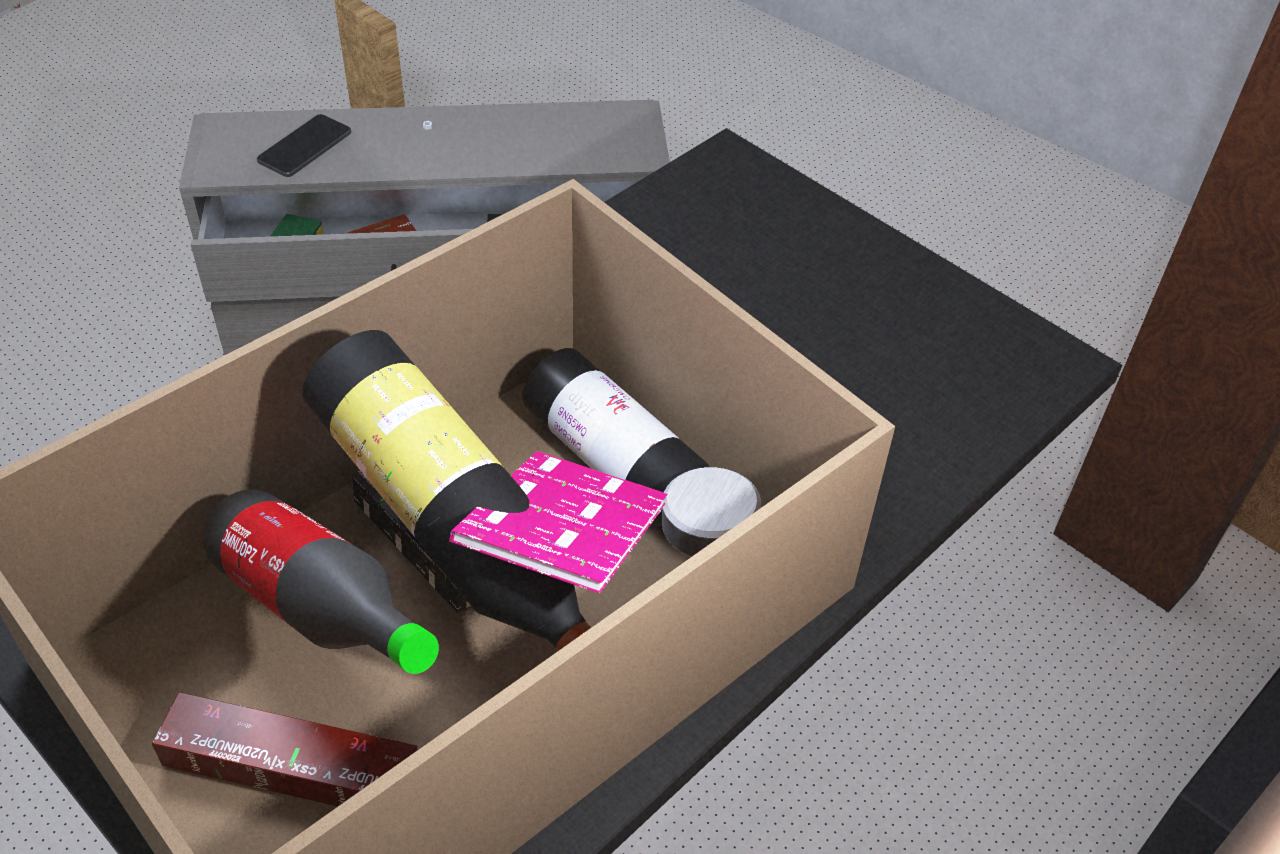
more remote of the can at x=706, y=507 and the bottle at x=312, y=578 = The can.
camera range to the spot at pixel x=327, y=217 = 2.2 metres.
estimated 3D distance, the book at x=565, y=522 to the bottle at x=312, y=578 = 0.2 metres.
